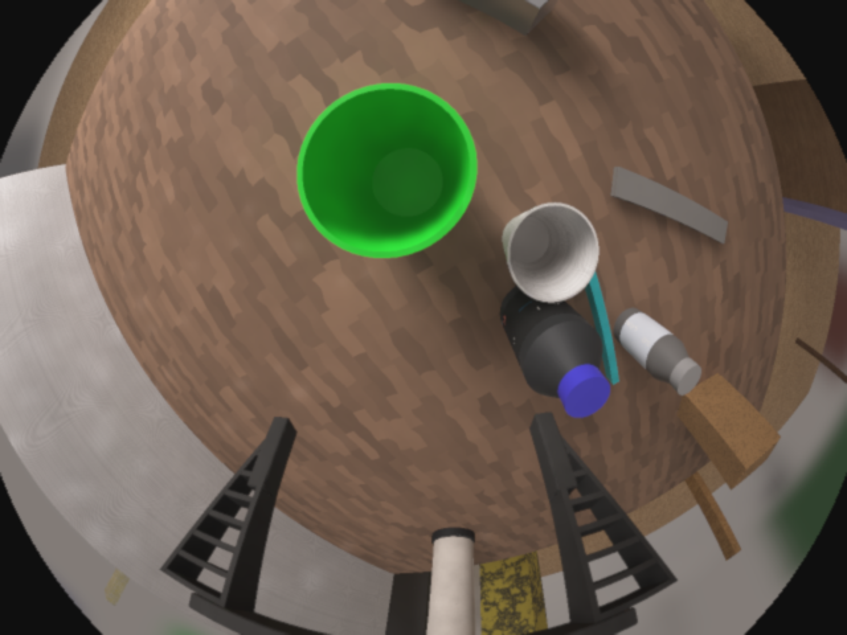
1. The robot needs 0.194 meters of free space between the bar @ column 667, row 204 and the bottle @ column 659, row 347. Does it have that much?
nope
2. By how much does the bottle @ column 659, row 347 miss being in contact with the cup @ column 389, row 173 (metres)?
0.208
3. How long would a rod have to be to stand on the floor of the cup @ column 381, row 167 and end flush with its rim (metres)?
0.101
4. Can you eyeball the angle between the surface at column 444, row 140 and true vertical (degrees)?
8
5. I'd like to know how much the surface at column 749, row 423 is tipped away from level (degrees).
90
